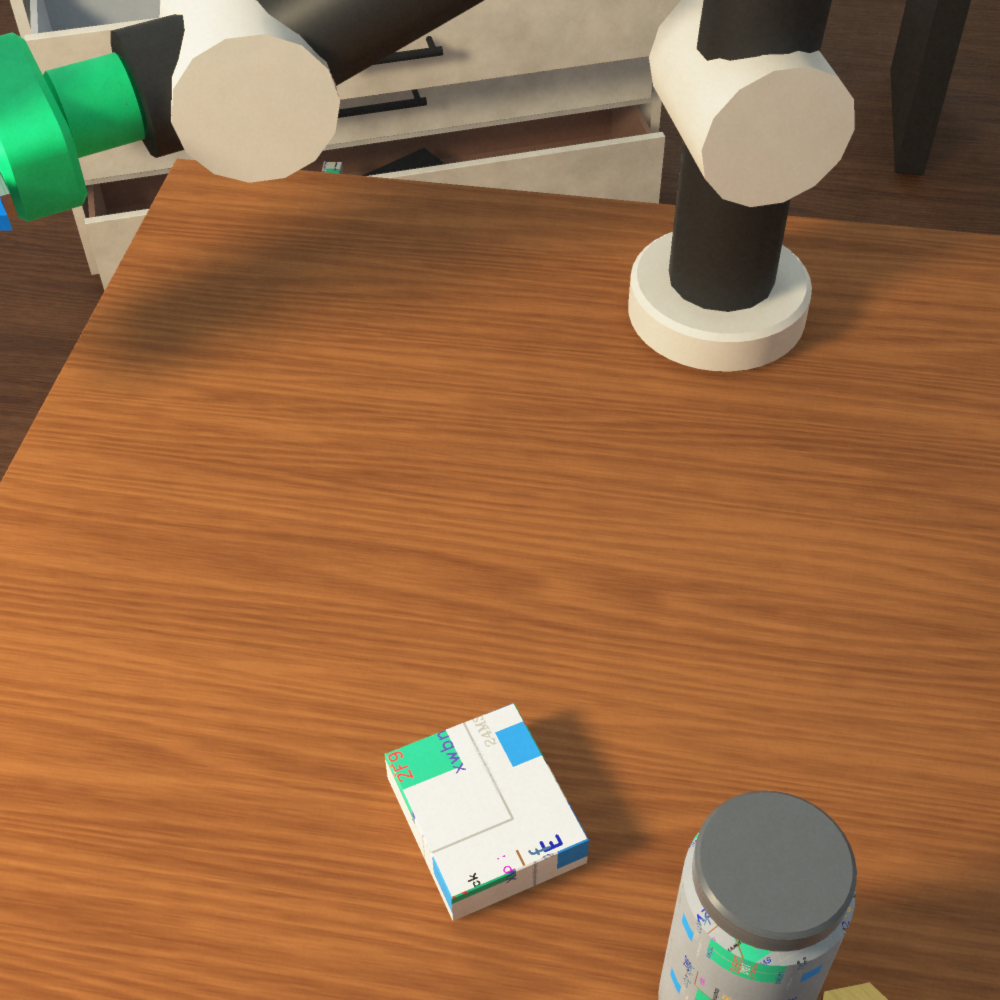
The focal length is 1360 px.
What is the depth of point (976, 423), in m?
0.909
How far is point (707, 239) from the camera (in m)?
0.893
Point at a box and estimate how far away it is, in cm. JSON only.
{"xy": [486, 810], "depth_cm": 69.4}
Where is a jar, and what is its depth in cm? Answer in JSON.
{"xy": [760, 902], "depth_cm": 52.8}
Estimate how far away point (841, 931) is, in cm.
54.0
